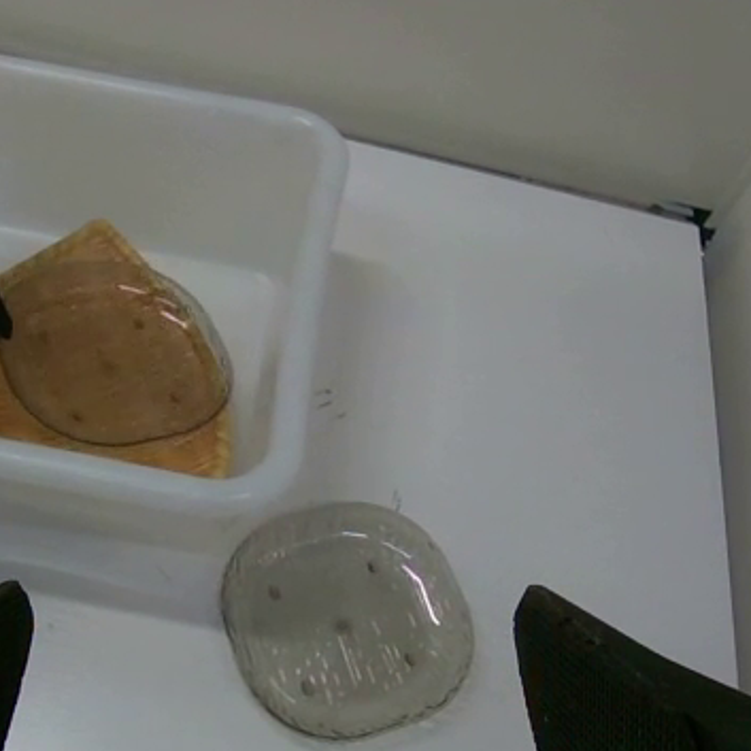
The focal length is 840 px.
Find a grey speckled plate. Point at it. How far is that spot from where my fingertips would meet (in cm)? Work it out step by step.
Where the fingertips would meet: pixel (271, 601), depth: about 14.9 cm
Grey speckled plate: pixel (349, 626), depth: about 50.6 cm
Forward = object depth - fingertip depth = 50.6 - 14.9 = 35.7 cm
Right of the fingertips: about 3.4 cm
Down from the fingertips: about 6.1 cm
Total distance = sqrt(forward^2 + right^2 + down^2) = sqrt(35.7^2 + 3.4^2 + 6.1^2) = 36.4 cm
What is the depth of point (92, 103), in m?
0.56
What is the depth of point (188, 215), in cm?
61.0
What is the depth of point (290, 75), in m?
0.73
